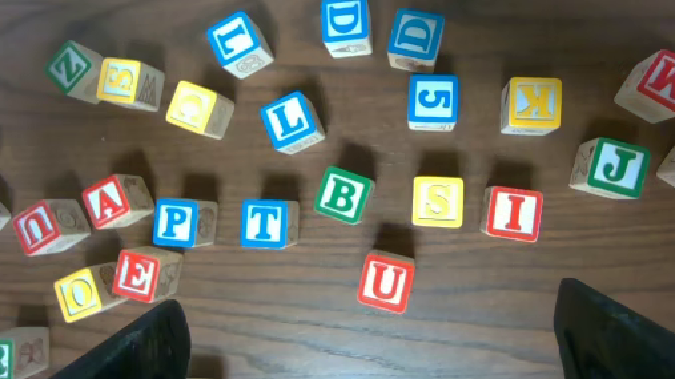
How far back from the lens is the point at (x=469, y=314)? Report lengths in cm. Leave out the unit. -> 28.4
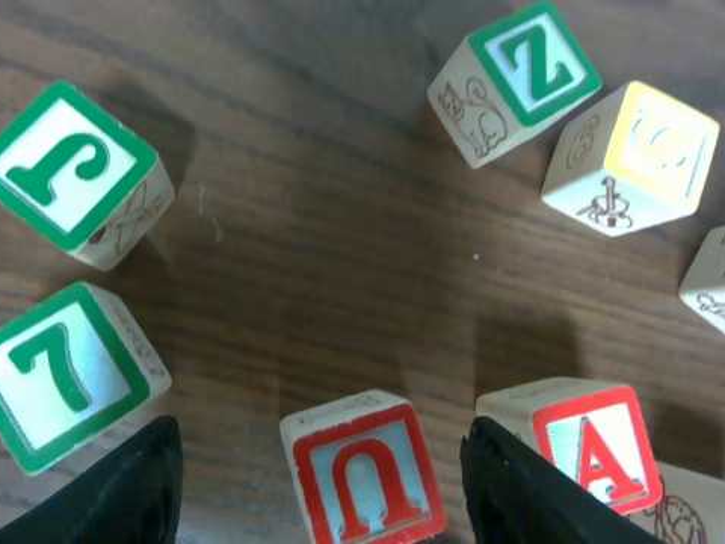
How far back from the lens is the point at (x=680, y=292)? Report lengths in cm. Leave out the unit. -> 17.0
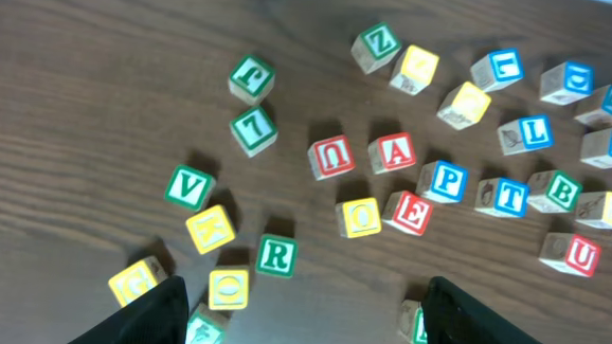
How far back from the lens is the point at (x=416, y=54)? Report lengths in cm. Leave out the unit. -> 31.7
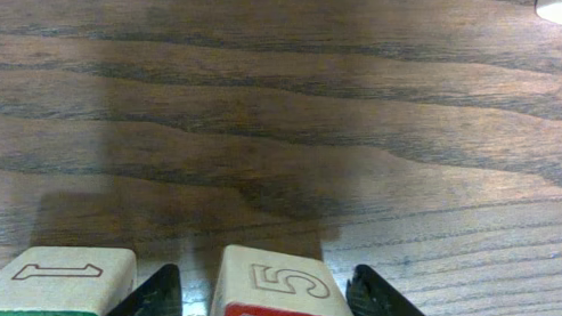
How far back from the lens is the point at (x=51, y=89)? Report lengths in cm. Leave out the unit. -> 9.1
